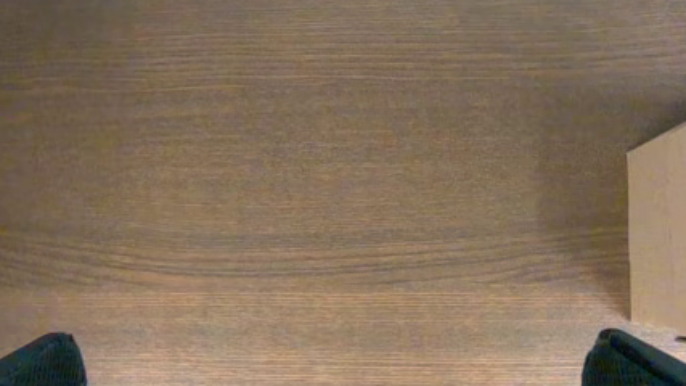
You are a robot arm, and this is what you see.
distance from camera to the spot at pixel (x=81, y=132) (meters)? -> 0.459 m.
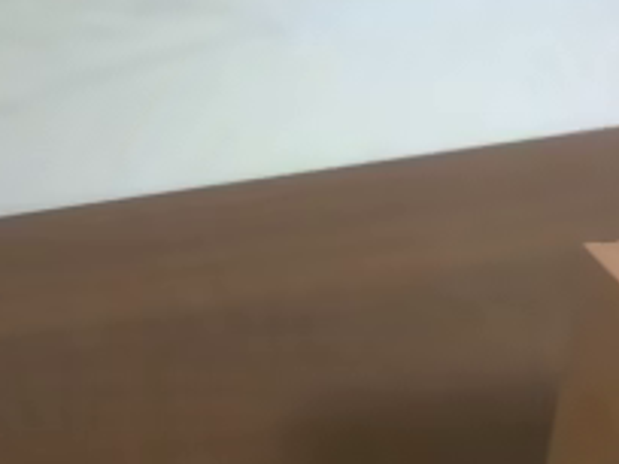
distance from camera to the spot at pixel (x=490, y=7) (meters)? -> 0.650 m.
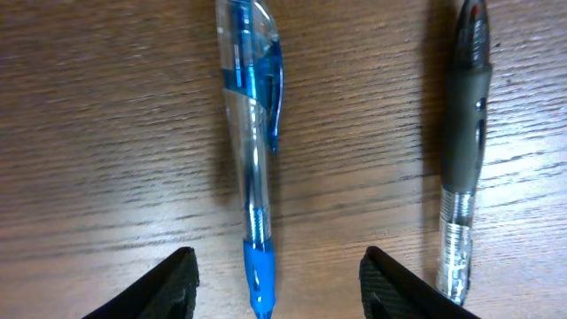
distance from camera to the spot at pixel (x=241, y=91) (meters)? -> 0.077 m.
